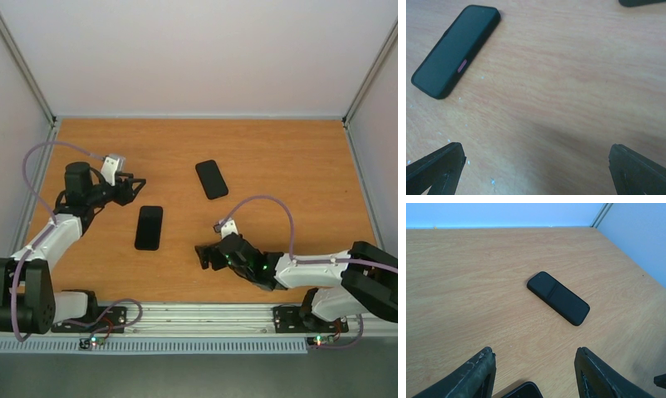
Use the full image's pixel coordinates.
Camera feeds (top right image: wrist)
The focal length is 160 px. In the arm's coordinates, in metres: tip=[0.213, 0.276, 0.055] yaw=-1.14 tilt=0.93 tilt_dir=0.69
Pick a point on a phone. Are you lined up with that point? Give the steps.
Phone: pixel (454, 56)
Going straight down, the gripper lands at: (553, 158)
Error right in the picture ≈ -0.125 m
Error up in the picture ≈ 0.127 m
Picture right, in the arm's axes = (cos(yaw), sin(yaw)) = (cos(-1.14), sin(-1.14)) = (0.418, -0.909)
Picture up, in the arm's axes = (-sin(yaw), cos(yaw)) = (0.909, 0.418)
Move = error right × picture right + error up × picture up = -0.125 × (0.418, -0.909) + 0.127 × (0.909, 0.418) = (0.063, 0.167) m
New position = tip + move = (0.213, 0.276) + (0.063, 0.167) = (0.276, 0.443) m
Length of the move = √(0.063² + 0.167²) = 0.178 m
Lined up (within 0.02 m)? 0.178 ≥ 0.02, so no
